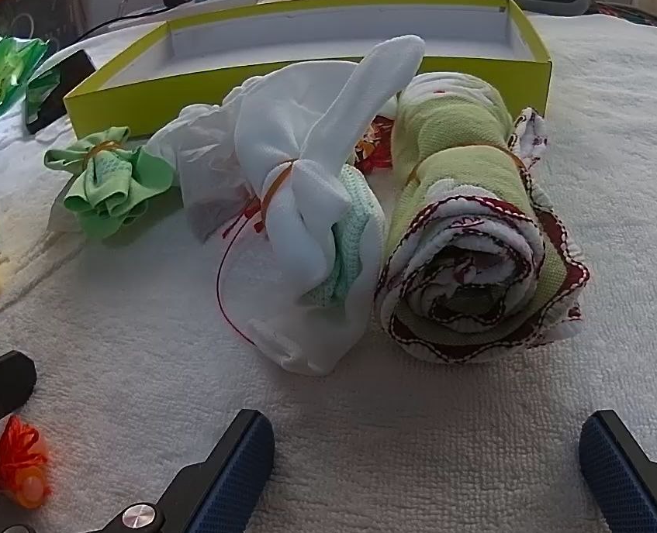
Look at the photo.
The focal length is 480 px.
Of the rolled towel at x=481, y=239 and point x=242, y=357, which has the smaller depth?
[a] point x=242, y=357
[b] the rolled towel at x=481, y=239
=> b
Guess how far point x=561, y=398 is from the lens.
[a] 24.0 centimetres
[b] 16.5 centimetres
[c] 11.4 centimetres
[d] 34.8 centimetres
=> c
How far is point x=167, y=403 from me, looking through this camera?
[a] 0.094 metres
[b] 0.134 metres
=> b
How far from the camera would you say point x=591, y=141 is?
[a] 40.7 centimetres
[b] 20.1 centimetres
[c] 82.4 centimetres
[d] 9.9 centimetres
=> b
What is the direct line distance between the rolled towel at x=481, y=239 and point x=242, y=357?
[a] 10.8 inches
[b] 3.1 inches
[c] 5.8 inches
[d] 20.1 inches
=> b
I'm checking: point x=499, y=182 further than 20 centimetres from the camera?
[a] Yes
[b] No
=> b
